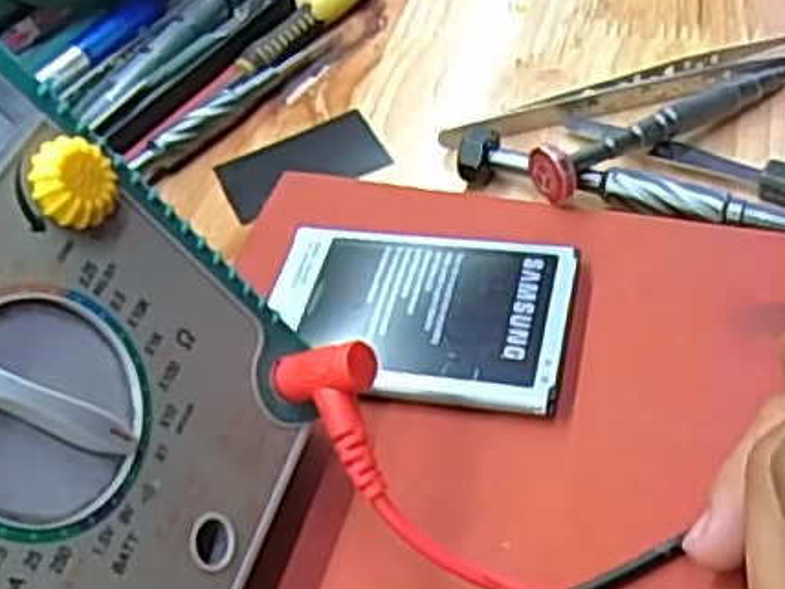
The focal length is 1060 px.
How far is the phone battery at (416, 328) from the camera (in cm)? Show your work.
Opposite edges: (268, 299), (568, 336)
Actual size ~ 7.8 cm
Apparent size = sqrt((568 - 268)**2 + (336 - 299)**2) = 302 px
Depth = focal length * actual size / apparent size = 1060 * 7.8 / 302 = 27.4 cm
